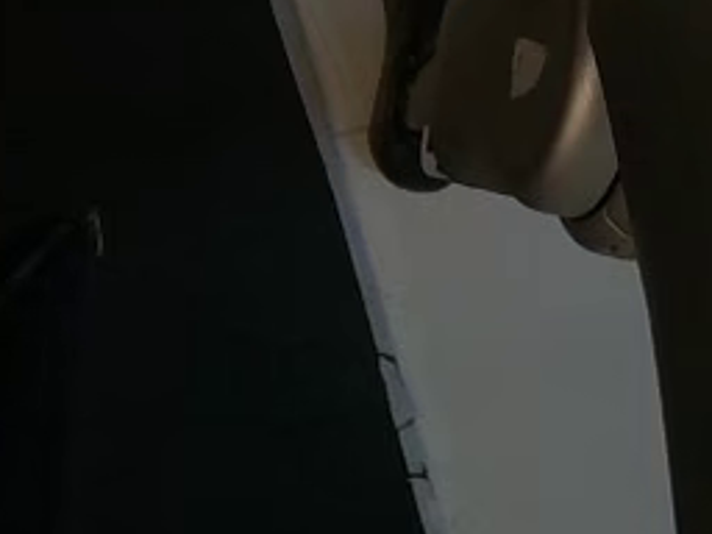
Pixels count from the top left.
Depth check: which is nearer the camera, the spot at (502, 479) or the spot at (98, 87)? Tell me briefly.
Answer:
The spot at (98, 87) is closest.
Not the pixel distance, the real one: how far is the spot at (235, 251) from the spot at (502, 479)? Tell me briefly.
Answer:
Estimated: 21.5 cm.
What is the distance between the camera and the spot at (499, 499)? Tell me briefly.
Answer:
Estimated at 68.6 cm.
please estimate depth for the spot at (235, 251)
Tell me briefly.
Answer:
The spot at (235, 251) sits about 61.7 cm away.
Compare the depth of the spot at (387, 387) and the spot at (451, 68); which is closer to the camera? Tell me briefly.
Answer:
It looks like the spot at (451, 68) is nearer.
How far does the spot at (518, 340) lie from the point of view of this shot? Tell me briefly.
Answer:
Roughly 65.1 cm.
